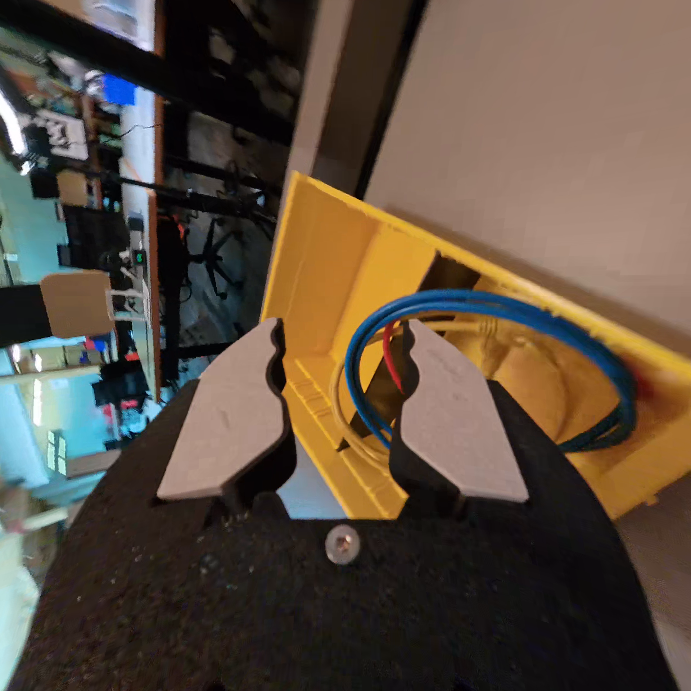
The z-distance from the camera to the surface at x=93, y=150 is 2.36 metres.
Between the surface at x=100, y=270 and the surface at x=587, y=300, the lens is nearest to the surface at x=587, y=300.
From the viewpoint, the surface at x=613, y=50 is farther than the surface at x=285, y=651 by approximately 0.13 metres.
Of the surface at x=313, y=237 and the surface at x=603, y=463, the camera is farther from the surface at x=313, y=237.
